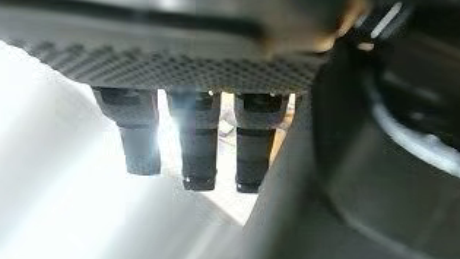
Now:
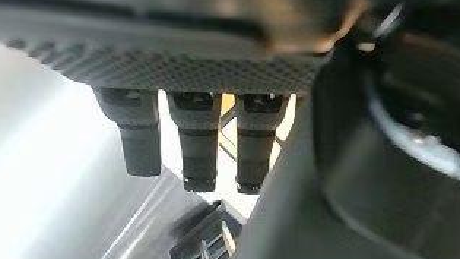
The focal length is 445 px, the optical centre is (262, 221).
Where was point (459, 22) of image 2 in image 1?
on the gripper
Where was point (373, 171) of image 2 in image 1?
on the gripper
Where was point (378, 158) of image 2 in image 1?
on the gripper
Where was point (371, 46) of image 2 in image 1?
on the gripper
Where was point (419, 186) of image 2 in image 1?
on the gripper
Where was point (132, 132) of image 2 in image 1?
on the gripper
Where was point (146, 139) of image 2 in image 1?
on the gripper
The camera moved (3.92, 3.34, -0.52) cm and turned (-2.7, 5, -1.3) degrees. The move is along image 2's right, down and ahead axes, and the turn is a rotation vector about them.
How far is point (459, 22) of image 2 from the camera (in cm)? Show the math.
In image 1: it moves with the camera, so can't triangulate
Estimated depth ≈ 5.2 cm
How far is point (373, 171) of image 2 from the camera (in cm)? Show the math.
In image 1: it moves with the camera, so can't triangulate
Estimated depth ≈ 5.1 cm
